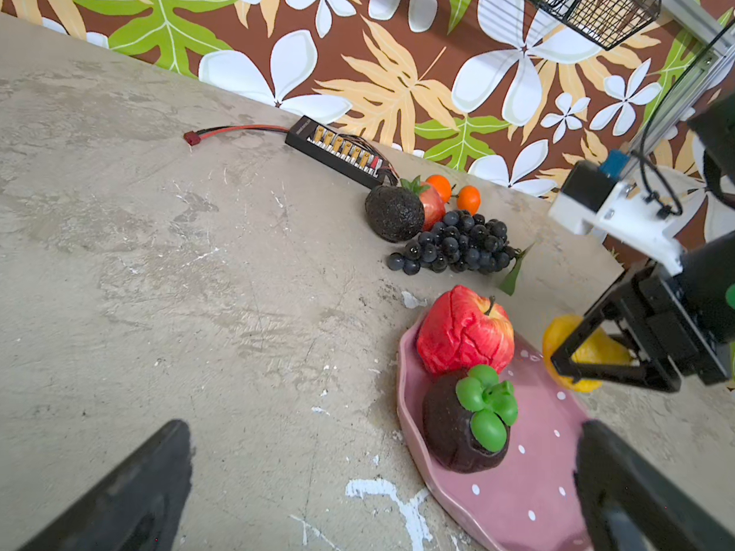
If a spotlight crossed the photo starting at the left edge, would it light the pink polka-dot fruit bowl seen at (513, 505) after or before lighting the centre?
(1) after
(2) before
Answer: 1
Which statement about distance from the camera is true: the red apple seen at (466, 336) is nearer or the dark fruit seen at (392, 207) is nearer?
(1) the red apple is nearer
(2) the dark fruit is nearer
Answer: 1
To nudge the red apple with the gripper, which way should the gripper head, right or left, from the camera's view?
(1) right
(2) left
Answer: 1
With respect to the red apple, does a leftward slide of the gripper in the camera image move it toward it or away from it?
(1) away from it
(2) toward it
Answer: 1
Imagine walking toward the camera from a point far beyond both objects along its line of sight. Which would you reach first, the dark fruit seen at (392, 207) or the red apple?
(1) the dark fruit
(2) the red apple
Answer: 1
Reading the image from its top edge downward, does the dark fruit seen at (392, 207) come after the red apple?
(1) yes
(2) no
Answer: 2
